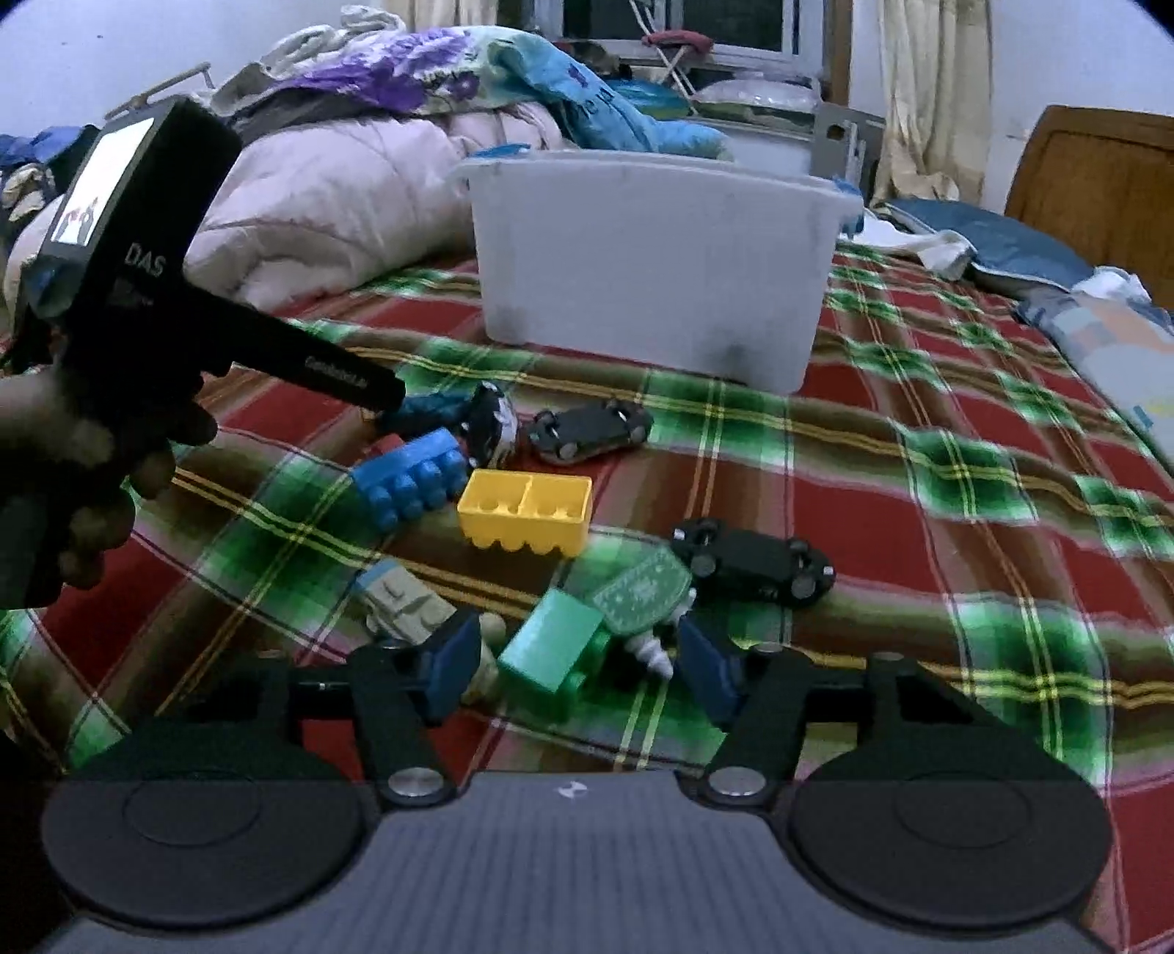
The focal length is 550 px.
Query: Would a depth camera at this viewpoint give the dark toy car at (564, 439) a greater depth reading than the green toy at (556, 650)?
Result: Yes
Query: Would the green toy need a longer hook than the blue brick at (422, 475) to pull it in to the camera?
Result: No
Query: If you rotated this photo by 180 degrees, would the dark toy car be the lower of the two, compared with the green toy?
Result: Yes
